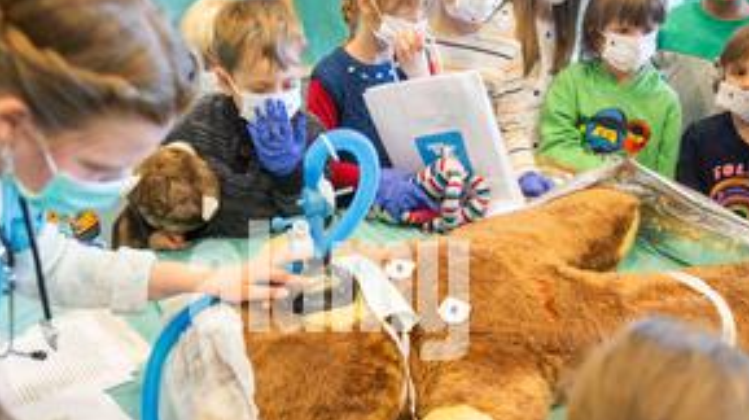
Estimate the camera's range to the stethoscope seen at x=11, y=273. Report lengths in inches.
The stethoscope seen at x=11, y=273 sits about 67.8 in away.
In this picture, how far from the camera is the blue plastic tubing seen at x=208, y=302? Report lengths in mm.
Roughly 1736 mm from the viewpoint.
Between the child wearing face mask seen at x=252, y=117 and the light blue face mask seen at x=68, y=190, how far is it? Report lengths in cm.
Around 80.2 cm.
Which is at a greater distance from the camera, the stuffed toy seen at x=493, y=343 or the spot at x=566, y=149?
The spot at x=566, y=149 is further.
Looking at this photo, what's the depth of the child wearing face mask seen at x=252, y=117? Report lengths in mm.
About 2276 mm from the camera.
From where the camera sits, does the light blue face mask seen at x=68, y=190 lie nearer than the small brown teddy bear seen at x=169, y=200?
yes
